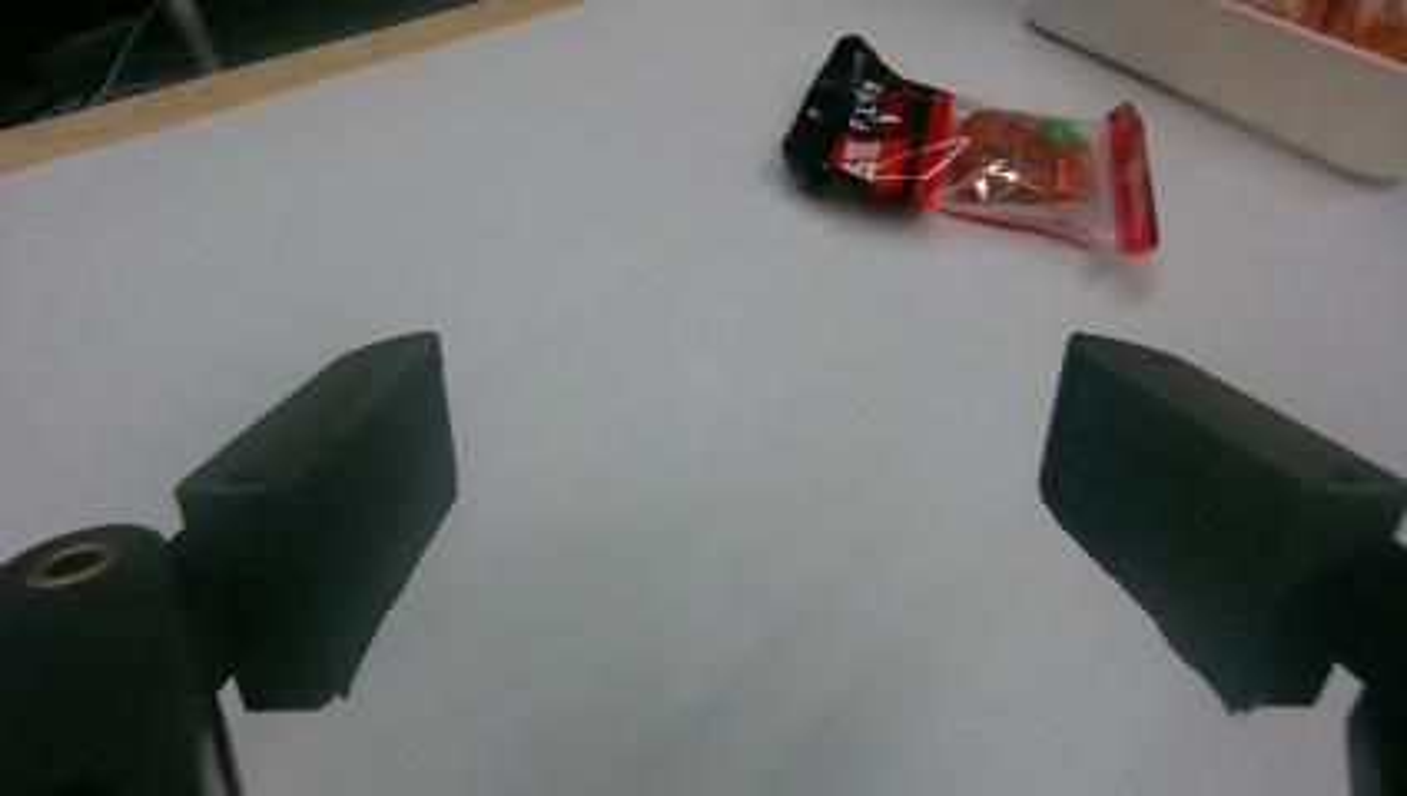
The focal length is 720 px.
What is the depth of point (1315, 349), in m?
0.27
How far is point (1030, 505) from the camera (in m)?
0.22
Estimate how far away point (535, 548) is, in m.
0.20
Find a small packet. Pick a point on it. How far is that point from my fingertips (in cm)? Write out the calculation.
Where the fingertips would meet: pixel (735, 367), depth ~ 10.8 cm
Small packet: pixel (1023, 170), depth ~ 29.8 cm
Ahead = object depth - fingertip depth = 29.8 - 10.8 = 19.0 cm
Right of the fingertips ~ 12.8 cm
Down from the fingertips ~ -9.0 cm
Total distance = sqrt(ahead**2 + right**2 + down**2) = sqrt(19.0**2 + 12.8**2 + (-9.0)**2) = 24.6 cm
